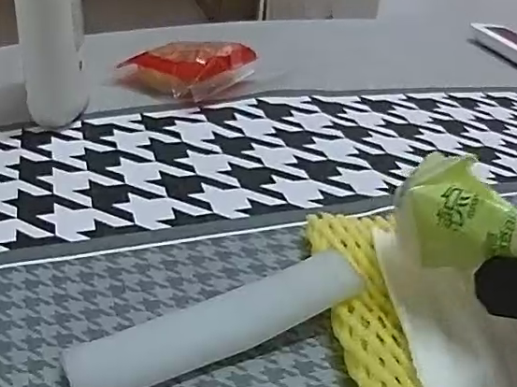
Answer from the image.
Query: How wide is the white foam tube where the fingers would close on it? Use a full sentence.
Result: The width of the white foam tube is 2.2 cm.
Query: How long does the white foam tube measure from end to end? Use a full sentence.
Result: Judging from the image, the white foam tube is about 10.8 cm long.
Query: Give the depth of the pack relative to the camera. Use a full sentence.
Result: The camera sees the pack at a depth of 17.3 cm.
